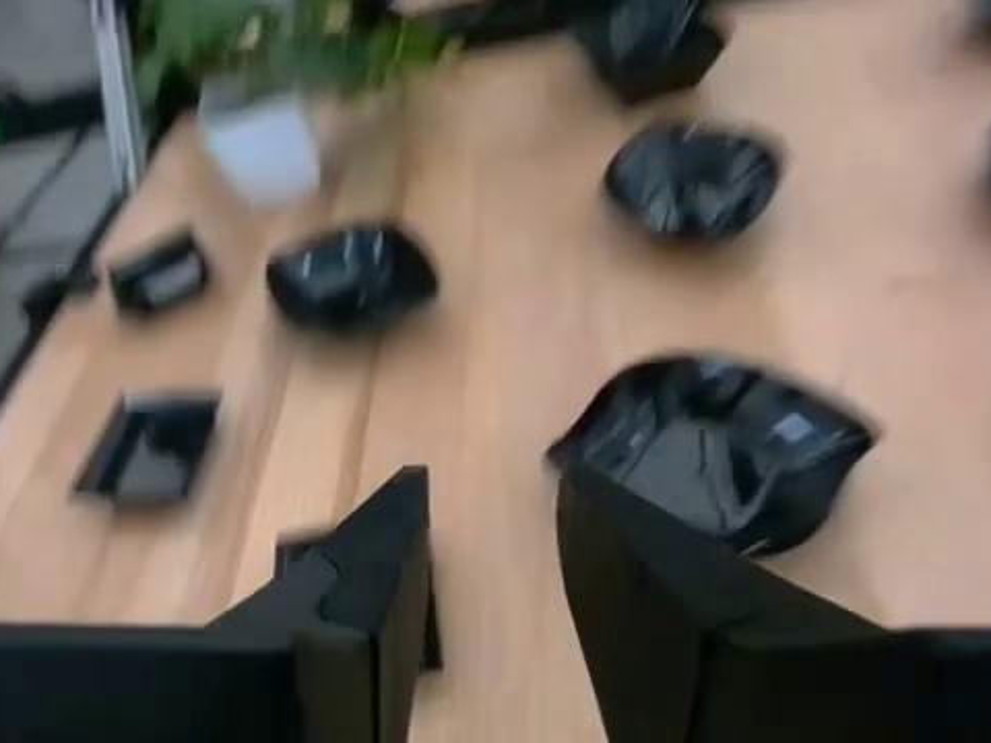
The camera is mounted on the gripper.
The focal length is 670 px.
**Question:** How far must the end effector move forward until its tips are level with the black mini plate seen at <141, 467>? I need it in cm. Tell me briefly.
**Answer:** About 18.7 cm along the axis.

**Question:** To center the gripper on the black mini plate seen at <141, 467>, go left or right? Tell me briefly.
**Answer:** Left, as far as I can tell.

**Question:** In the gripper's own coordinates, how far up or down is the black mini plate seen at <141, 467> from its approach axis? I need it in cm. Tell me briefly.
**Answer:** Move the gripper 9.8 cm down.

